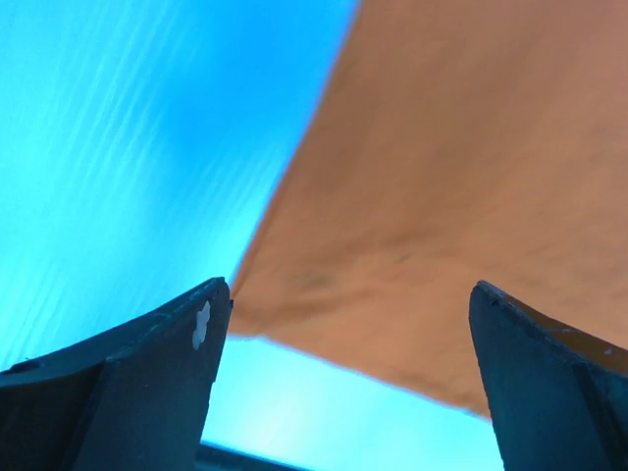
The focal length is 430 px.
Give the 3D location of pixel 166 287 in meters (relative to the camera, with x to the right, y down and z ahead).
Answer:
(-0.077, 0.028, 0.228)

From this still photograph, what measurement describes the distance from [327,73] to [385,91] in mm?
28

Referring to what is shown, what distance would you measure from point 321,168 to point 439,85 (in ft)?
0.22

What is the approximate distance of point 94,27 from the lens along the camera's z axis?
0.18 meters

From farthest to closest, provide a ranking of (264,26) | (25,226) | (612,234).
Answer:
1. (612,234)
2. (25,226)
3. (264,26)

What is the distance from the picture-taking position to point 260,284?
0.23 metres

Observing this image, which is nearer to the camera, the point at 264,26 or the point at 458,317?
the point at 264,26

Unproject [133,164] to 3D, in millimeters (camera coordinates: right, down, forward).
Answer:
(-83, -33, 202)

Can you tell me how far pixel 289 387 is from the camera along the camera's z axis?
262 millimetres

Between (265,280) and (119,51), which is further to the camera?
(265,280)

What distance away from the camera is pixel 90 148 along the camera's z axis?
0.20 meters

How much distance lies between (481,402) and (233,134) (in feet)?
0.77

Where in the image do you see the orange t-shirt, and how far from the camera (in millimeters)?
[531, 177], 216 millimeters

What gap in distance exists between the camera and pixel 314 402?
0.879 feet

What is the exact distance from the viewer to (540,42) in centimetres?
19.0

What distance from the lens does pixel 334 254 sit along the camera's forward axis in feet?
0.74

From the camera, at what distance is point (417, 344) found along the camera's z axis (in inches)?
10.05

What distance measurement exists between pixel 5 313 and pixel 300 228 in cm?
15.8
